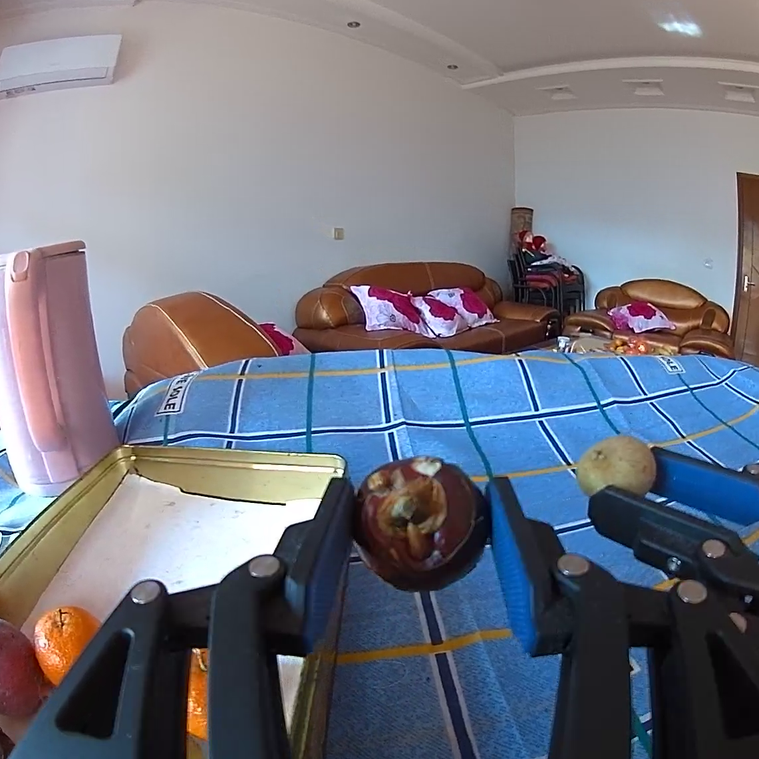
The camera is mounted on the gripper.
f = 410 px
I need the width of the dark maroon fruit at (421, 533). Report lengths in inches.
1.4 in.

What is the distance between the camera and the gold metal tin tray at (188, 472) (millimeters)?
269 mm.

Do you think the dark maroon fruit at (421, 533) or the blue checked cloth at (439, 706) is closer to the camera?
The dark maroon fruit.

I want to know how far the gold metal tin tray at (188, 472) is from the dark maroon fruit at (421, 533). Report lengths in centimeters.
24.5 cm.

